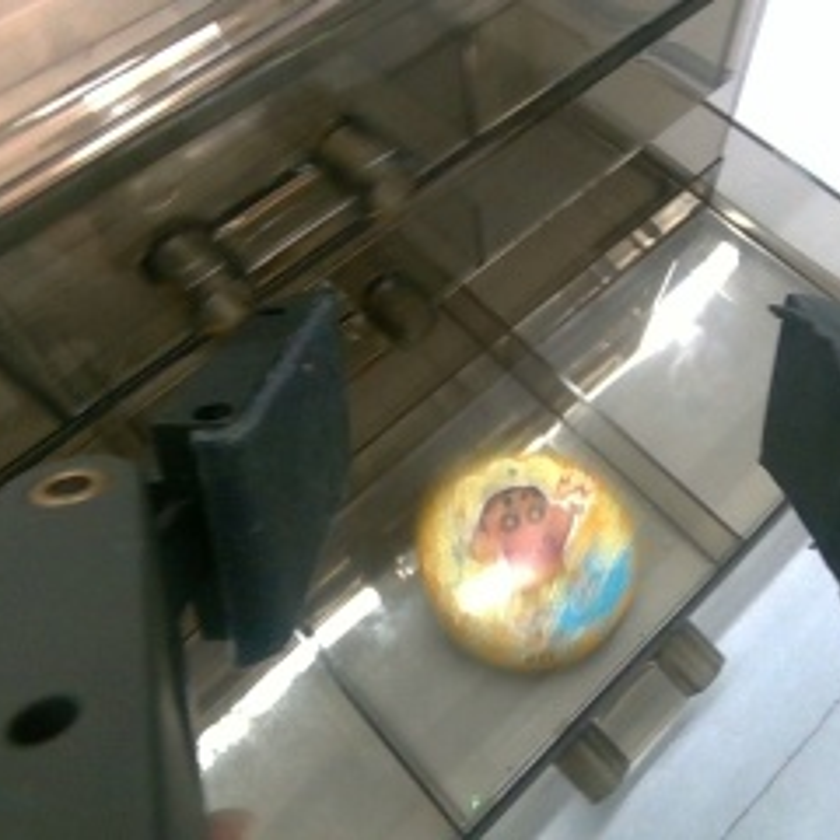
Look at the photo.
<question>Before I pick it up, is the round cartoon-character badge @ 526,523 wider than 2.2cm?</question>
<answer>Yes.</answer>
